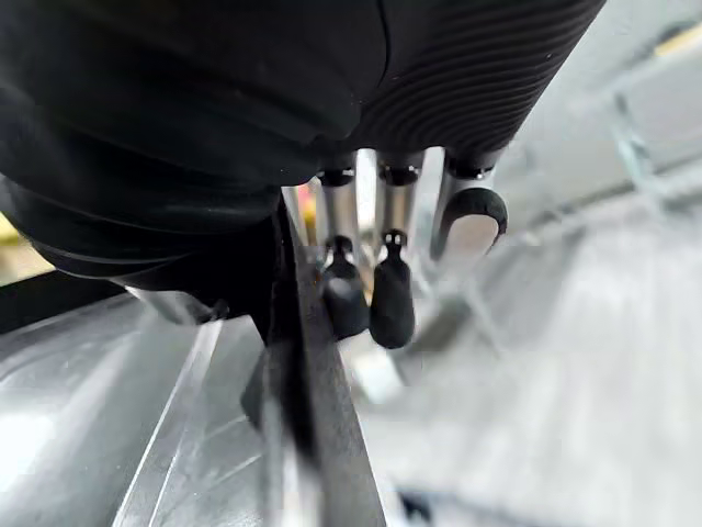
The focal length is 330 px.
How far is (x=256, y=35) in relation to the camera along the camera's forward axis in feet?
0.15

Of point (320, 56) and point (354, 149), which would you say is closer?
point (320, 56)

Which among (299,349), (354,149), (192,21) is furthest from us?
(354,149)

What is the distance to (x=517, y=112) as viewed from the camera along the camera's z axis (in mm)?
81

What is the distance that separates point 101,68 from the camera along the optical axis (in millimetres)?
43

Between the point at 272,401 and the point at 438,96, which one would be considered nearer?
the point at 272,401

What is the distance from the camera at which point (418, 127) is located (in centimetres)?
8.3

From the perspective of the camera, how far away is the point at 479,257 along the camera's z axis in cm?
12.5

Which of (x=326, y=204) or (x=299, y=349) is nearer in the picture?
(x=299, y=349)

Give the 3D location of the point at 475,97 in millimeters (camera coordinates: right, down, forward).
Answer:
(29, -40, 73)

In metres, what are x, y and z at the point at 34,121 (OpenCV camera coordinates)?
(-0.046, -0.023, 0.049)

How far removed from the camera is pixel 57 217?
2.48 inches

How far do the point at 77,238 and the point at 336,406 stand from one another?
61 millimetres

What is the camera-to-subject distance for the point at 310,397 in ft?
0.18

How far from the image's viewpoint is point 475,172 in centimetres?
10.5

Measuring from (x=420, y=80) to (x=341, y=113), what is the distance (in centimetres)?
1.9

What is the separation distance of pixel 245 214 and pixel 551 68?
0.07 m

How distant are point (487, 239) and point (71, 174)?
114mm

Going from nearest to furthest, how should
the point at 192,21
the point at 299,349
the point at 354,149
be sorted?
the point at 192,21, the point at 299,349, the point at 354,149

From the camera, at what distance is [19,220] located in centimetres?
6.3

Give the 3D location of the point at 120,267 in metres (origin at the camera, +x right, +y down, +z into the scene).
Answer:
(-0.050, -0.002, 0.074)

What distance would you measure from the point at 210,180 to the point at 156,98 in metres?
0.02
